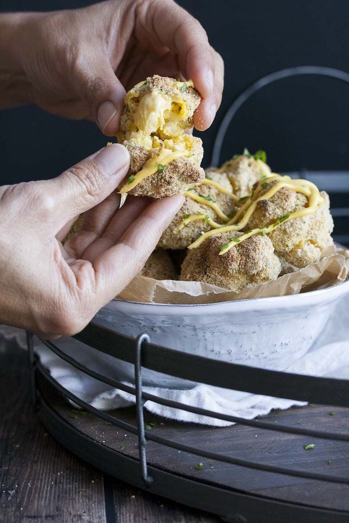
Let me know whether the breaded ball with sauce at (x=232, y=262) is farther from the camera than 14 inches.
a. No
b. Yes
b. Yes
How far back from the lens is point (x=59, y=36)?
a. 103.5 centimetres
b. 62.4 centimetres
b. 62.4 centimetres
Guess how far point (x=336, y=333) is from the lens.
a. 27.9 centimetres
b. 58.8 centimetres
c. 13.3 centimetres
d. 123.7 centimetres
b. 58.8 centimetres
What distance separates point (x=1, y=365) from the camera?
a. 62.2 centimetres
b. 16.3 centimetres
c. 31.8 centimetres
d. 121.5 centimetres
a. 62.2 centimetres
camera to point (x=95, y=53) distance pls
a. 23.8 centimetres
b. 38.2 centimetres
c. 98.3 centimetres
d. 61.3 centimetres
d. 61.3 centimetres
